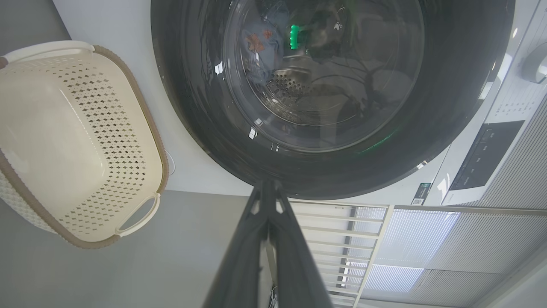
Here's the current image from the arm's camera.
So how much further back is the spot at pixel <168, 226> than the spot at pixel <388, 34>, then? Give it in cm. approx. 34.6 cm
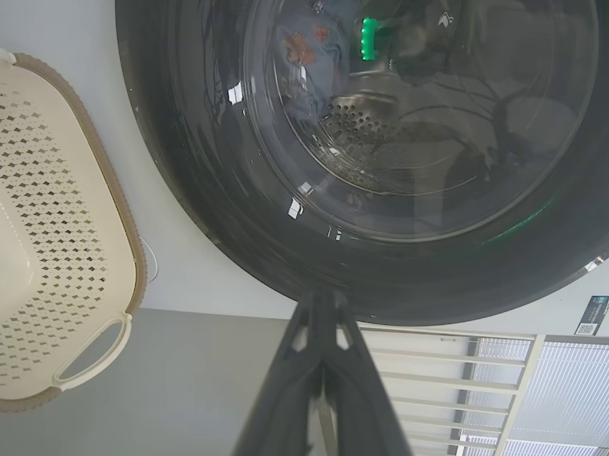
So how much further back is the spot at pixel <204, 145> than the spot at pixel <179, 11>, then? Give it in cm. approx. 5.3 cm
